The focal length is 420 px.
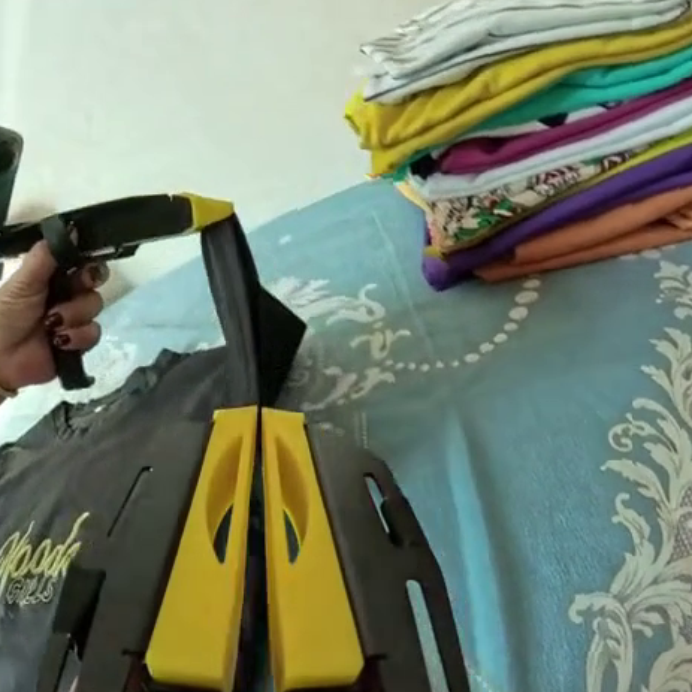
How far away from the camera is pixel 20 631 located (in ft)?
0.682

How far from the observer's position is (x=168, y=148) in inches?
25.82

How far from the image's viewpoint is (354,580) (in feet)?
0.223

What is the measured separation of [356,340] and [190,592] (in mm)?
306

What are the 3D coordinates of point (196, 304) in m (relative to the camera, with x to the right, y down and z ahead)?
(-0.211, -0.065, 0.577)

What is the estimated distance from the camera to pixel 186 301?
23.52 inches

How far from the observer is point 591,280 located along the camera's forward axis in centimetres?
30.5

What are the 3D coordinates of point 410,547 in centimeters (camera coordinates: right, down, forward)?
(1.4, 3.9, 7.7)

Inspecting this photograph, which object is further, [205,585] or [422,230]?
[422,230]

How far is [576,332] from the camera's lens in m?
0.270

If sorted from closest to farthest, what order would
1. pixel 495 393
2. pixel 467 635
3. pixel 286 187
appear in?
pixel 467 635 → pixel 495 393 → pixel 286 187

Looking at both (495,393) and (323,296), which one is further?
(323,296)

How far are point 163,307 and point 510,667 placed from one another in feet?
2.091

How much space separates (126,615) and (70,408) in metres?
0.555

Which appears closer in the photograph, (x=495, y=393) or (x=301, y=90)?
(x=495, y=393)

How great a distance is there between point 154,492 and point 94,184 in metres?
0.818

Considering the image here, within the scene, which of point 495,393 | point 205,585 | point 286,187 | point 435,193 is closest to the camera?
point 205,585

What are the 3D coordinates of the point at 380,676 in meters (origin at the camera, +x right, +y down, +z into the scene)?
(0.008, 0.050, 0.052)

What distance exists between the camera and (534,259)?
32.3 centimetres

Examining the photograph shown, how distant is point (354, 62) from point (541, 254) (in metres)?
0.467

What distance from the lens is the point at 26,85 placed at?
55.2 cm

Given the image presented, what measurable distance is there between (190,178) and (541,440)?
2.278 ft

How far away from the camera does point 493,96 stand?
248mm
